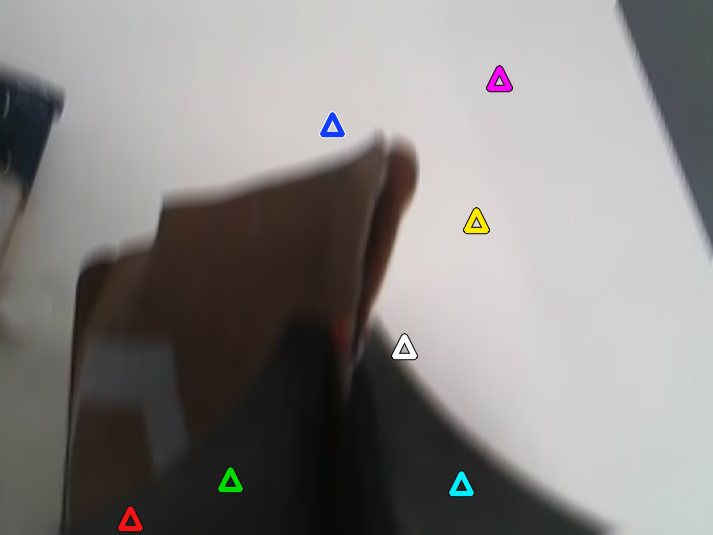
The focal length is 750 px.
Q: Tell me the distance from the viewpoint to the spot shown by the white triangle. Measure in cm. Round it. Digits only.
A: 44
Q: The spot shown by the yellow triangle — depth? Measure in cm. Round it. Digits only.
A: 48
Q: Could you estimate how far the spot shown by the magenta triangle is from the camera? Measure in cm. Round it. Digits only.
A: 52
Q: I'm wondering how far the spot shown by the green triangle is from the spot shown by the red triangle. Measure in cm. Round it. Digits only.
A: 1
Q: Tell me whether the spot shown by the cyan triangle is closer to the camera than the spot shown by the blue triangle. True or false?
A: True.
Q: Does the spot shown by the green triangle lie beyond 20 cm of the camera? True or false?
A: False.
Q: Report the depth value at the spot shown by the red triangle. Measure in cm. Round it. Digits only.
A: 6
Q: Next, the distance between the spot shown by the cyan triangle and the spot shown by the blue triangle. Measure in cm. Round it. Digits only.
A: 40
